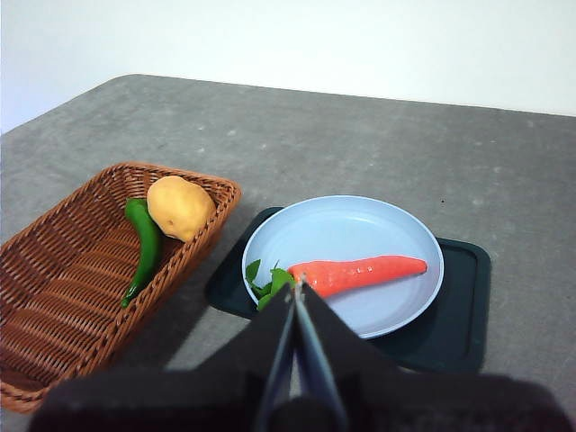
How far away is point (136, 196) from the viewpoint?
1.720 feet

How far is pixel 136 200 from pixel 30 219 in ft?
0.585

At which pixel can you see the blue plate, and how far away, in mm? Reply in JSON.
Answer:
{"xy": [396, 226], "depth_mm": 446}

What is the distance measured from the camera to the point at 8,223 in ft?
1.786

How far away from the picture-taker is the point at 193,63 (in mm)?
894

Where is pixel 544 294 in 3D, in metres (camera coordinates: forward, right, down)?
(0.386, 0.235, 0.076)

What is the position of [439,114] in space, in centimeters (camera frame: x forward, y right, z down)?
(68.9, 24.4, -16.9)

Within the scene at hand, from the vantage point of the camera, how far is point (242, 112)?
761 mm

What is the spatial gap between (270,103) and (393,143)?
27.7 centimetres

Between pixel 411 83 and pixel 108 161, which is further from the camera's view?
pixel 411 83

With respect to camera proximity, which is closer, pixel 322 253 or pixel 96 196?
pixel 322 253

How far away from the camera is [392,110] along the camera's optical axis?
717 mm

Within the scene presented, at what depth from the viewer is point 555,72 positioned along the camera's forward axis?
24.36 inches

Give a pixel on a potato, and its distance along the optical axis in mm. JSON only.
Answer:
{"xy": [181, 207], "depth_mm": 433}

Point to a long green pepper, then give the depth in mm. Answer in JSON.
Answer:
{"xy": [145, 247], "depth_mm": 427}

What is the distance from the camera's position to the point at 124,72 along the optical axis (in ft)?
3.248

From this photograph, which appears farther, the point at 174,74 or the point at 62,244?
the point at 174,74

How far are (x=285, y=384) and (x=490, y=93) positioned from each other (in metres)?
0.702

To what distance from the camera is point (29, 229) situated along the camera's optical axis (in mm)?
423

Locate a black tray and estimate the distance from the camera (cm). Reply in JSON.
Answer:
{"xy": [463, 307], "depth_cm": 37.7}

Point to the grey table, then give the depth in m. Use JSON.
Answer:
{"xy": [360, 135], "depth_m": 0.655}

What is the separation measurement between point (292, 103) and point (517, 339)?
0.564 meters
